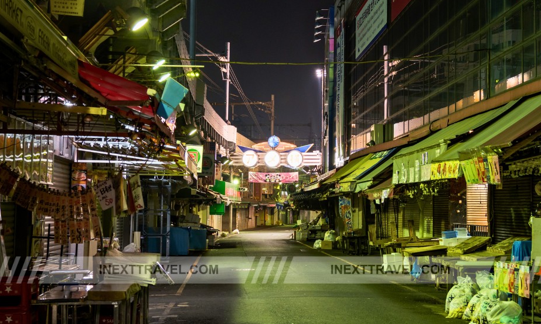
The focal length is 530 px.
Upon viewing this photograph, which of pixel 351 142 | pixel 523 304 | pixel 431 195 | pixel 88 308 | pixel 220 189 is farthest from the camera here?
pixel 220 189

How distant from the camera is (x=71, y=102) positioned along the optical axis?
8.07 metres

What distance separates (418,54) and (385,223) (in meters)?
8.05

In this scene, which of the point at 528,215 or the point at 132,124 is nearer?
the point at 132,124

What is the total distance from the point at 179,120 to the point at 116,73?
1258 cm

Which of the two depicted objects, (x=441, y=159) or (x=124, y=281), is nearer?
(x=124, y=281)

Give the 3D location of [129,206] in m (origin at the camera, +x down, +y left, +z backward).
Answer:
(0.86, 2.75, -10.25)

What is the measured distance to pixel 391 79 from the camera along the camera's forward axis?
2322 cm

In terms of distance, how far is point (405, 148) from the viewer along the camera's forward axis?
61.1ft

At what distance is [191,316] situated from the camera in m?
10.3

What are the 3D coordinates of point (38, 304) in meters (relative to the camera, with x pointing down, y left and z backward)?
(1.80, 2.91, -6.63)

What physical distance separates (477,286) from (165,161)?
7.64 m

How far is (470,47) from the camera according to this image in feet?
50.8

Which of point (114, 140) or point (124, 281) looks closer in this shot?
point (124, 281)

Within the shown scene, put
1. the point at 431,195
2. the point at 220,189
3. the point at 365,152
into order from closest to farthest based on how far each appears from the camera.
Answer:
the point at 431,195, the point at 365,152, the point at 220,189

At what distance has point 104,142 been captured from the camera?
37.3 feet

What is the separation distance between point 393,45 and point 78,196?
58.3 feet

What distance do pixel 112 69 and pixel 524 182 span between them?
12046 millimetres

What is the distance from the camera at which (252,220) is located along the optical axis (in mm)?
74937

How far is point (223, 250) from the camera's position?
92.4 ft

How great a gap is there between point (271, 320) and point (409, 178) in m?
6.11

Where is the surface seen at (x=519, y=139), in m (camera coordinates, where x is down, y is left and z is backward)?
(-0.38, -4.23, -8.90)

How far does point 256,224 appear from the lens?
78941 mm
